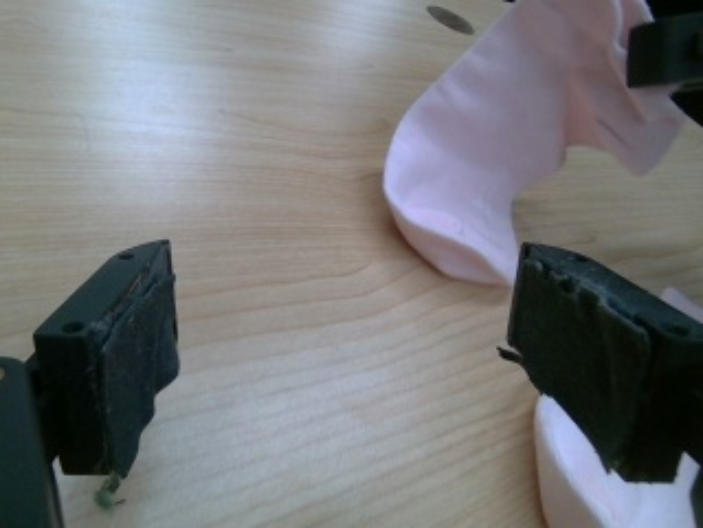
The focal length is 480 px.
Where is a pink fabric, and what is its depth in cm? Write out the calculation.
Pixel: (530, 97)
Endpoints: (404, 231), (625, 51)
Apparent size = √((625 - 404)² + (231 - 51)²) = 285 px
Real size ≈ 10.7 cm
Depth = focal length · real size / apparent size = 480 · 10.7 / 285 = 18.0 cm
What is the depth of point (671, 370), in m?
0.064
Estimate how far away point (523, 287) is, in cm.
9.4
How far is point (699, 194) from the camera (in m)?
0.361
